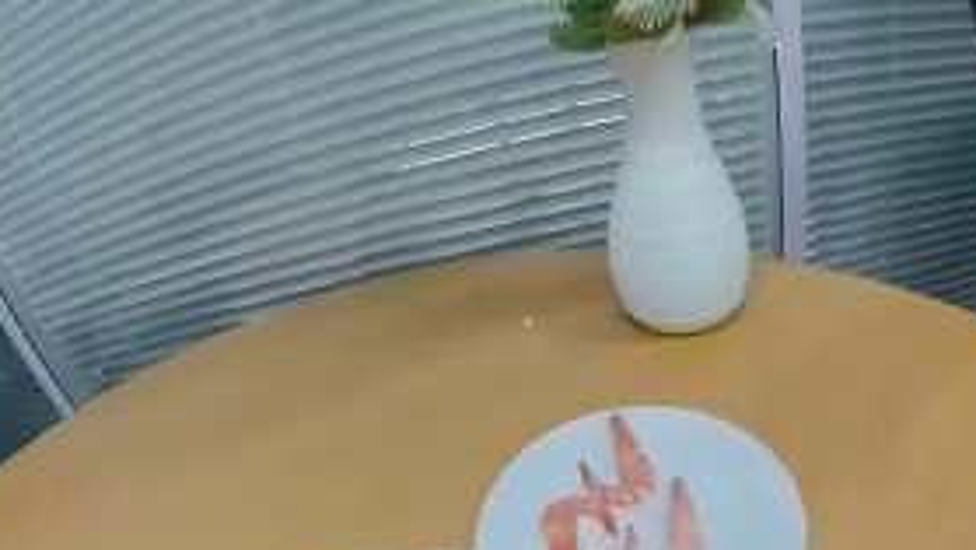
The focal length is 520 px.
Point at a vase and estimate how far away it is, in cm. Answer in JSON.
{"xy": [673, 225], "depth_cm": 33.4}
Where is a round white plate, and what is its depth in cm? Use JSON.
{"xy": [704, 460], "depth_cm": 25.6}
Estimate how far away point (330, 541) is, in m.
0.27
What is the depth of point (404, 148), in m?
0.56
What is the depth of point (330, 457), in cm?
33.5
